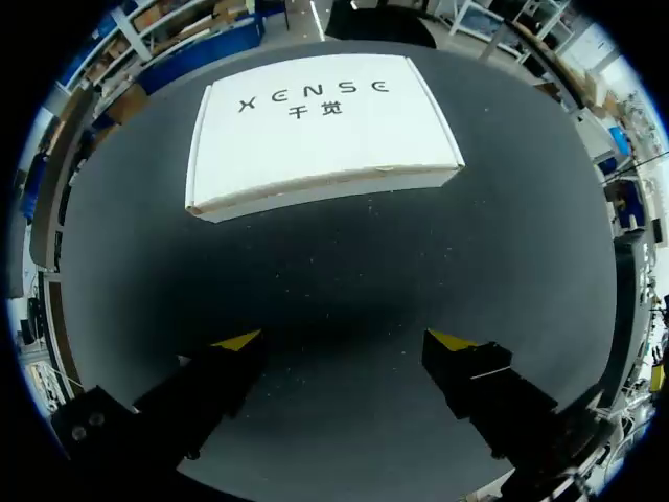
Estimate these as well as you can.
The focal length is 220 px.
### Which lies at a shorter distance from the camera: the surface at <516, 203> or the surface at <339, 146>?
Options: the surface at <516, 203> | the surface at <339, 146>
the surface at <339, 146>

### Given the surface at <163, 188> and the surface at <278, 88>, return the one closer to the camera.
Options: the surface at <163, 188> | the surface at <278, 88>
the surface at <278, 88>

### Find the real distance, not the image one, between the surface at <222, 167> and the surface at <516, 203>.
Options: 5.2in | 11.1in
11.1in

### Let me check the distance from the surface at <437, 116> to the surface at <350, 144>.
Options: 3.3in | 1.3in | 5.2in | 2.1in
3.3in

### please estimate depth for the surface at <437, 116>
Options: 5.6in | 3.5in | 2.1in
5.6in

